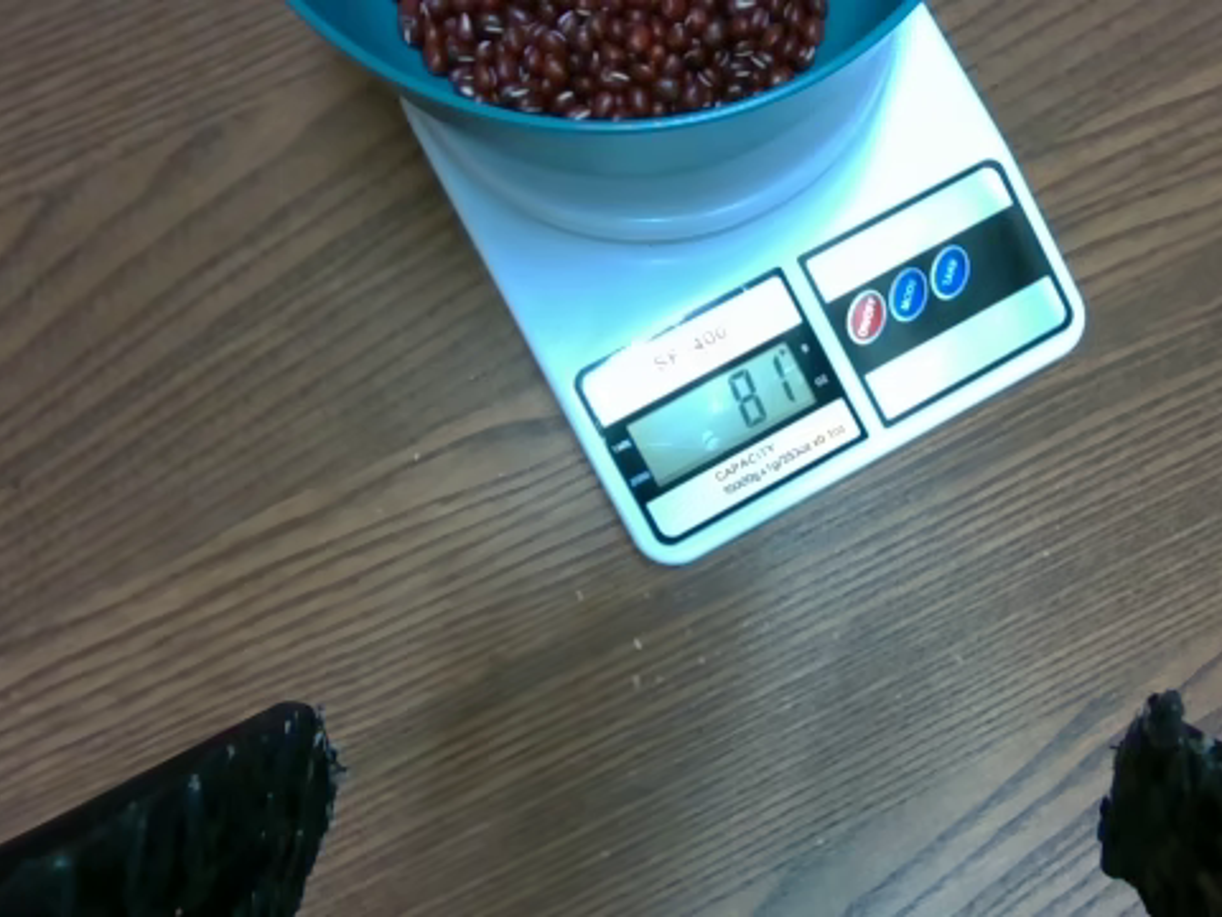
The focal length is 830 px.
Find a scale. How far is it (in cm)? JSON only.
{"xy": [775, 304], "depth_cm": 23.6}
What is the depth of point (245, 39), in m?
0.256
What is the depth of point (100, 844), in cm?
6.2
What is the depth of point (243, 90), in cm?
25.5
